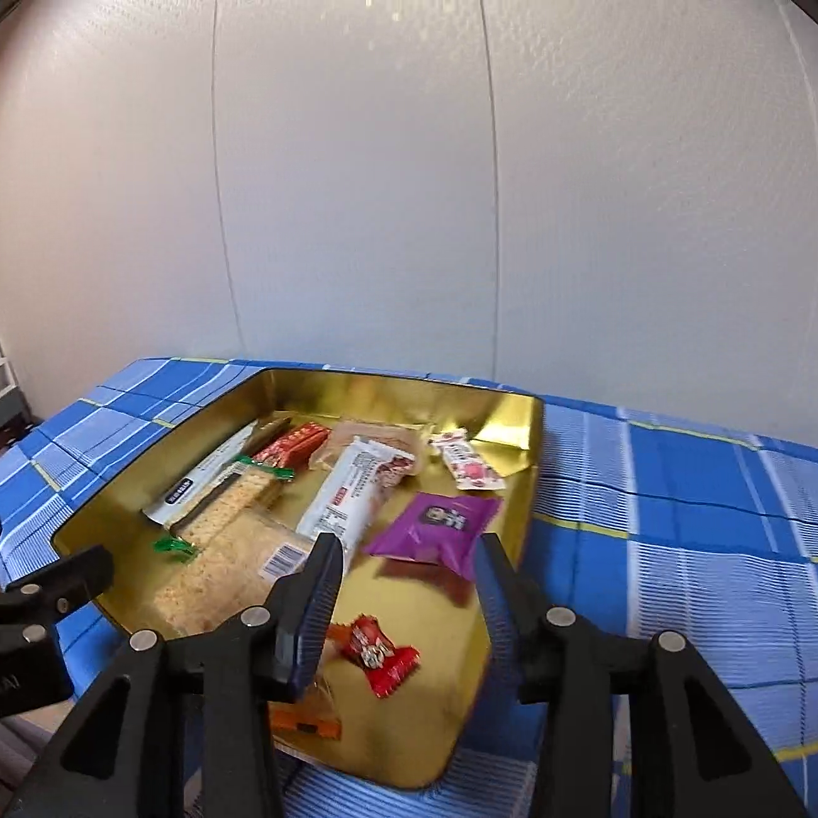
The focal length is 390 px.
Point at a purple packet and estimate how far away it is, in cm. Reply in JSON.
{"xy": [438, 529], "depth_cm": 20.2}
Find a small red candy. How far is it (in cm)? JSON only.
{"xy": [360, 640], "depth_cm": 16.5}
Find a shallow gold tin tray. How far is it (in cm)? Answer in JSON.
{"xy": [399, 739], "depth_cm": 13.6}
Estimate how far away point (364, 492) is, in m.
0.24
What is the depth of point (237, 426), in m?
0.35
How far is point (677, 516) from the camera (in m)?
0.23
